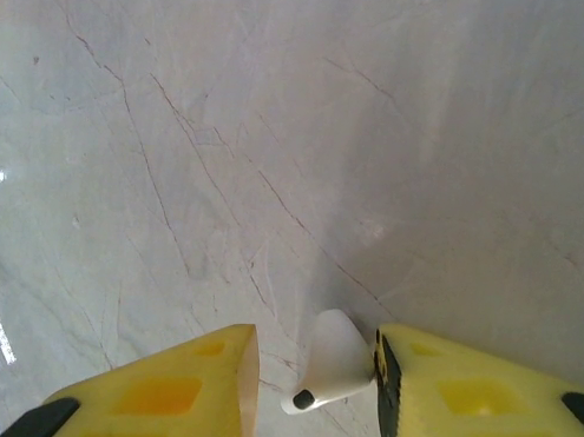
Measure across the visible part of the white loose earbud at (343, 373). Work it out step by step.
Real span ≈ 1.3 cm
Edges: (307, 359), (368, 384)
Apparent span = √((368 - 307)² + (384 - 359)²) = 66 px
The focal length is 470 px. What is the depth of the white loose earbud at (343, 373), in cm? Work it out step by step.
Depth = focal length × real span / apparent span = 470 × 1.3 / 66 = 9.3 cm
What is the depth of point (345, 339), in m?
0.093
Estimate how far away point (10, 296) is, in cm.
21.7
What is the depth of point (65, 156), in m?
0.163
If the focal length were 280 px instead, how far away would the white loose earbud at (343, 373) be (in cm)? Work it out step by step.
Depth = focal length × real span / apparent span = 280 × 1.3 / 66 = 5.5 cm
